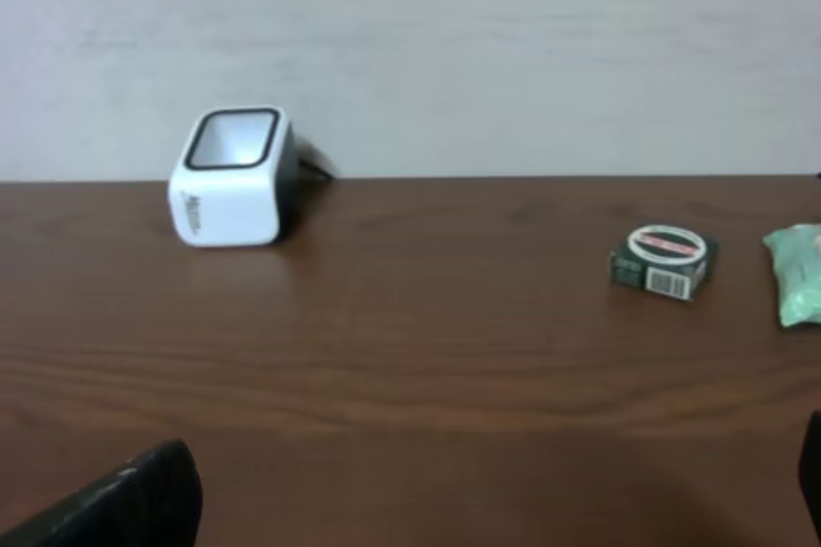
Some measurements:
For the small dark green box, the width is 6.6 centimeters.
